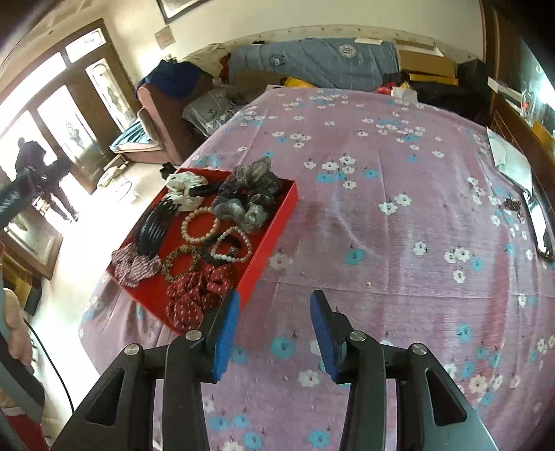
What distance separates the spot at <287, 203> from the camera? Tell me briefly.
Roughly 26.8 cm from the viewpoint.

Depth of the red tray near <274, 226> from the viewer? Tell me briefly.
Estimated at 25.1 cm.

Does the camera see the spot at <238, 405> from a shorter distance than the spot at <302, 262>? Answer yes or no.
yes

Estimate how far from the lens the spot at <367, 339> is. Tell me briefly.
Estimated at 7.1 cm.

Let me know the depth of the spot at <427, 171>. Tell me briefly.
Maybe 28.5 cm.

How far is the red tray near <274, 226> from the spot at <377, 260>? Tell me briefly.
Around 13.0 cm, point to point.

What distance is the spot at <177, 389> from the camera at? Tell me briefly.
The depth is 4.7 cm.

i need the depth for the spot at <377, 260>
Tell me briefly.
About 22.8 cm.

